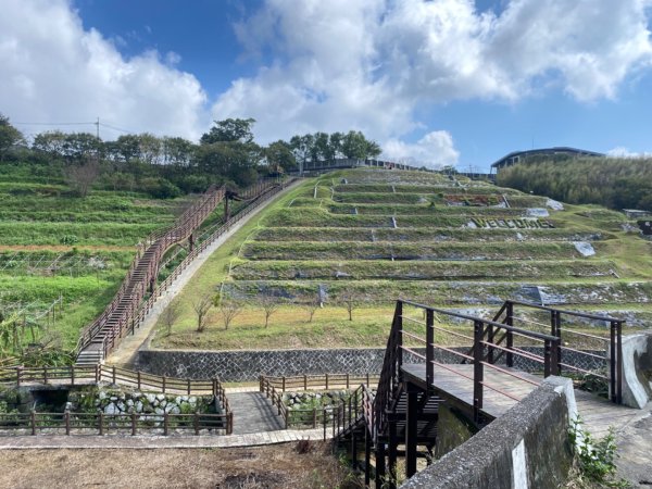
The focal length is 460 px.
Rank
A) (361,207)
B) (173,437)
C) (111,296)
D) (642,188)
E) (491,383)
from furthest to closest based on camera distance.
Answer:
1. (642,188)
2. (361,207)
3. (111,296)
4. (173,437)
5. (491,383)

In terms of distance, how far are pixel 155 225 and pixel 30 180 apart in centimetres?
2177

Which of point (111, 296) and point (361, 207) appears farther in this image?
point (361, 207)

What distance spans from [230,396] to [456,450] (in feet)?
53.1

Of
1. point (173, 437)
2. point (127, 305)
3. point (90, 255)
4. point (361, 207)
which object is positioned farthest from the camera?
point (361, 207)

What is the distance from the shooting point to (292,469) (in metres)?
11.3

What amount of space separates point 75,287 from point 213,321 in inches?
438

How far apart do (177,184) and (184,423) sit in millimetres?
46086

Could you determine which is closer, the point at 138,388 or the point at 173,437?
the point at 173,437

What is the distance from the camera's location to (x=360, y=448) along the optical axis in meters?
11.9

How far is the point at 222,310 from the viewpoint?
80.4 feet

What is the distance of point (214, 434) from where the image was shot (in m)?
14.4

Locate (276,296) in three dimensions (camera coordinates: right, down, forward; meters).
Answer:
(-2.87, 3.00, 26.89)

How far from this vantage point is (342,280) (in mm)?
29375

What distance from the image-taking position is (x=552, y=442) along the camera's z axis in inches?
136

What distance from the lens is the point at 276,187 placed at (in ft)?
193

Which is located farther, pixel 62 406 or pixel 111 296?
pixel 111 296

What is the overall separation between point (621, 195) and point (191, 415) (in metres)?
68.4

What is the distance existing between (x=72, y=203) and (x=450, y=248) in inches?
1468

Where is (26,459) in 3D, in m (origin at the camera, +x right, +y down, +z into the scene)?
(-7.66, 5.49, 11.84)

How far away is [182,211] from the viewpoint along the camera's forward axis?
1895 inches

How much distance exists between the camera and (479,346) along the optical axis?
5.44m

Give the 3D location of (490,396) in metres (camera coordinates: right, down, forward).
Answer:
(2.02, 1.86, 5.68)
